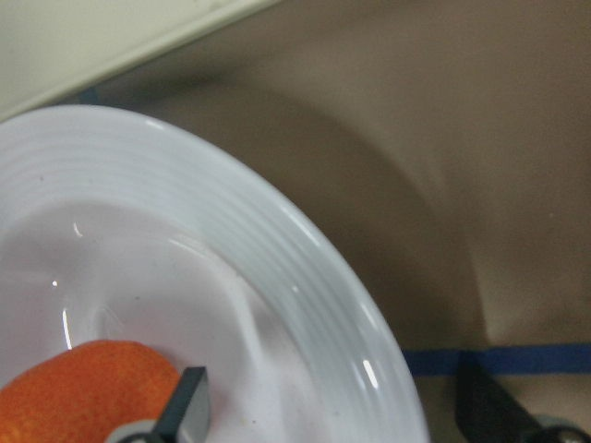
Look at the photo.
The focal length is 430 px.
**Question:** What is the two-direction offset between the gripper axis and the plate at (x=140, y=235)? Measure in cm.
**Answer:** 7.0 centimeters to the left, 5.2 centimeters up.

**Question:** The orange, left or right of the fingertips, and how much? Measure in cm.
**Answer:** 7.8 centimeters to the left.

